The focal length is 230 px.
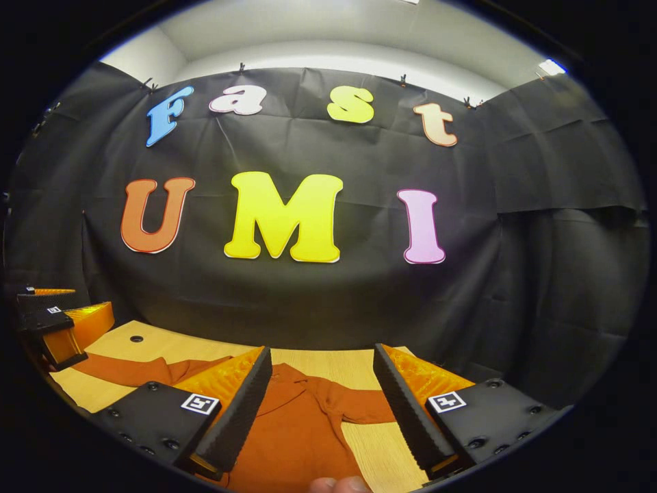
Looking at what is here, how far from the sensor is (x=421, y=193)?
758mm

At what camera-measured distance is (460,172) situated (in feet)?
2.622

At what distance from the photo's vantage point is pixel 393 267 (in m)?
0.704

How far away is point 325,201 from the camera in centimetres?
68.1

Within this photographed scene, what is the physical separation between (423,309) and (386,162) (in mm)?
634

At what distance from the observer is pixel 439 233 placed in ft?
2.452

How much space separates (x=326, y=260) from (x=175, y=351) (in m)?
0.616

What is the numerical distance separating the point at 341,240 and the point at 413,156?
507mm

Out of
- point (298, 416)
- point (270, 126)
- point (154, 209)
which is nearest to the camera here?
point (298, 416)

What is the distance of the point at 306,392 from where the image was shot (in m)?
0.420

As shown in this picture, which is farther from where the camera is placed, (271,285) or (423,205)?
(423,205)

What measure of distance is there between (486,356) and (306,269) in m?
0.909

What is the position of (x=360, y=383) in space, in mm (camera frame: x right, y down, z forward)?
(90, 420, 482)

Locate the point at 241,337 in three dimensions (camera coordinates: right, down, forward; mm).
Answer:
(-293, 351, 646)

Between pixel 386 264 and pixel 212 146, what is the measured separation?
773mm

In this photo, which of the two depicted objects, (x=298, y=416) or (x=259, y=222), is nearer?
(x=298, y=416)

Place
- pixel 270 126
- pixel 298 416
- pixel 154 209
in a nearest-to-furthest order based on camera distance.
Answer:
1. pixel 298 416
2. pixel 154 209
3. pixel 270 126

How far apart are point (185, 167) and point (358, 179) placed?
24.48 inches

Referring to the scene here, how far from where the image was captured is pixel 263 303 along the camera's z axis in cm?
64.0

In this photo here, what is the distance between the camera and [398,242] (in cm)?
71.8

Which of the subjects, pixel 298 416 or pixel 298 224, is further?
pixel 298 224

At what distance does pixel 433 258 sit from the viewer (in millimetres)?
734

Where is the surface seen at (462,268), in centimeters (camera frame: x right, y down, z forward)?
(53.6, 9.4, 76.0)
